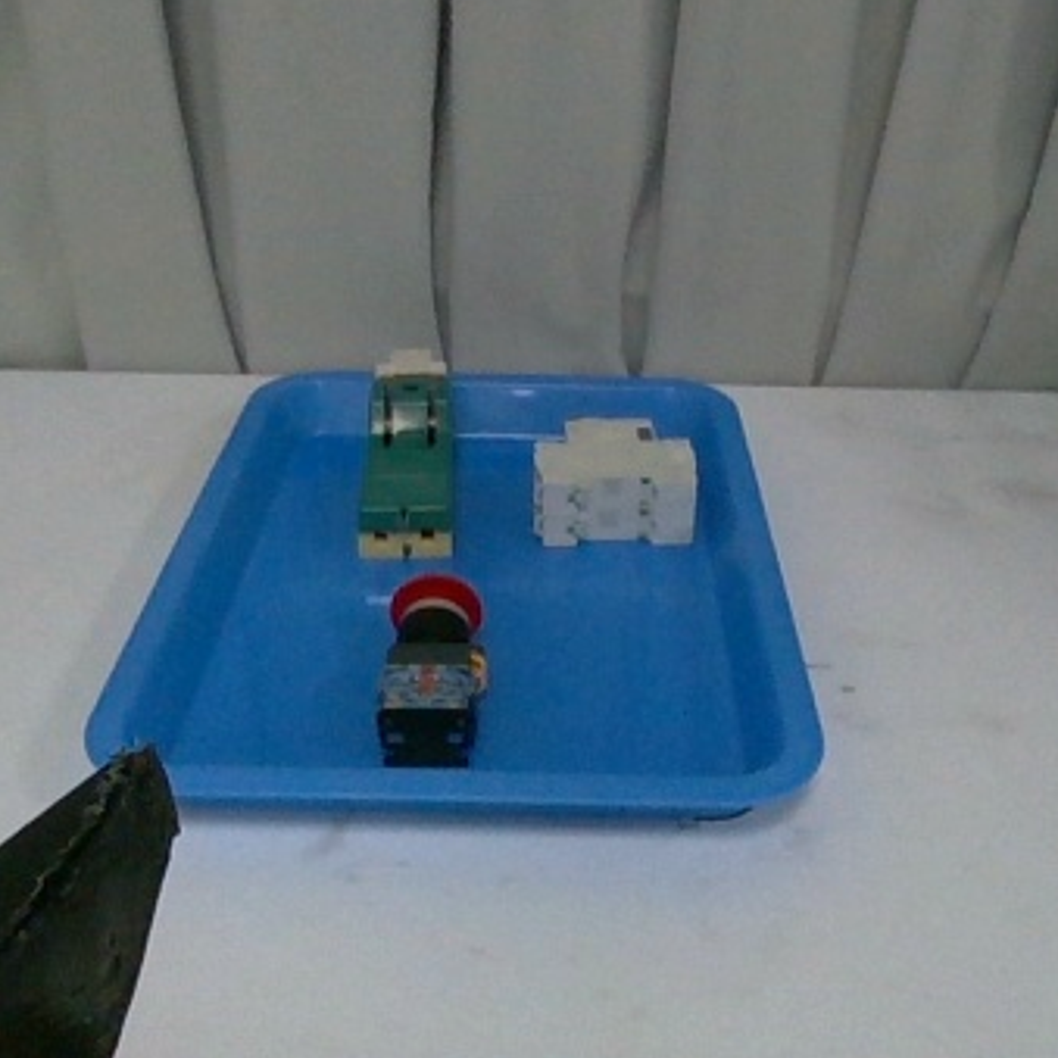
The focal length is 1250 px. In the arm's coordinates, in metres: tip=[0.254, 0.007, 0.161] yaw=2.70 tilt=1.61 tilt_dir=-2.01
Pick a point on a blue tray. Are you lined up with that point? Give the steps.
Blue tray: at (650, 691)
Going straight down, the gripper lands: below the picture
Error right in the picture ≈ 0.043 m
Error up in the picture ≈ 0.340 m
Picture right, in the arm's axes = (cos(yaw), sin(yaw)) = (cos(2.70), sin(2.70)) = (-0.904, 0.427)
Picture up, in the arm's axes = (-sin(yaw), cos(yaw)) = (-0.427, -0.904)
Move = error right × picture right + error up × picture up = 0.043 × (-0.904, 0.427) + 0.340 × (-0.427, -0.904) = (-0.184, -0.289) m
New position = tip + move = (0.254, 0.007) + (-0.184, -0.289) = (0.070, -0.282) m
Length of the move = √((-0.184)² + (-0.289)²) = 0.343 m
Lined up (within 0.02 m)? 0.343 ≥ 0.02, so no
